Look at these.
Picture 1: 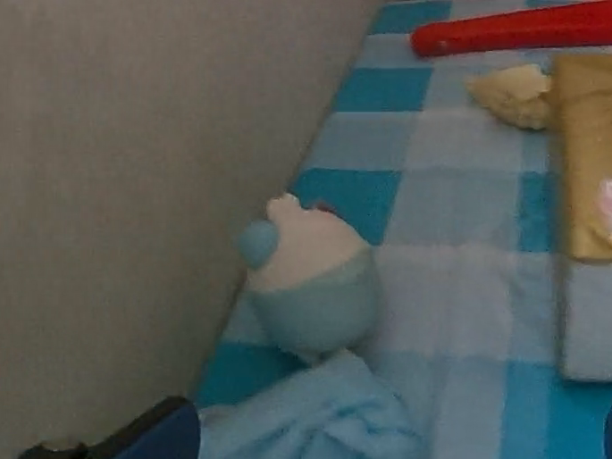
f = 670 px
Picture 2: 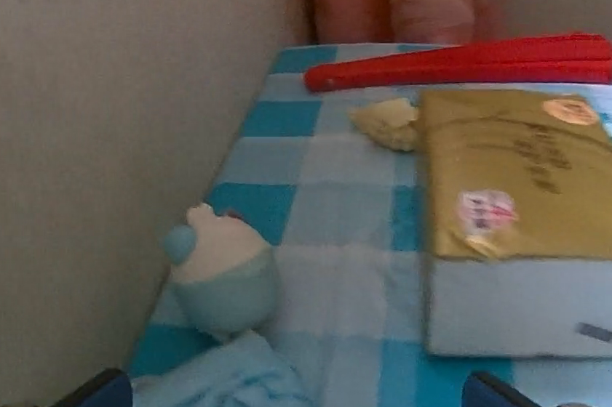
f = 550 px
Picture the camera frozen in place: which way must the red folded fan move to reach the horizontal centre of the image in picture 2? left
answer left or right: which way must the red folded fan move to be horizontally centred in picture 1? left
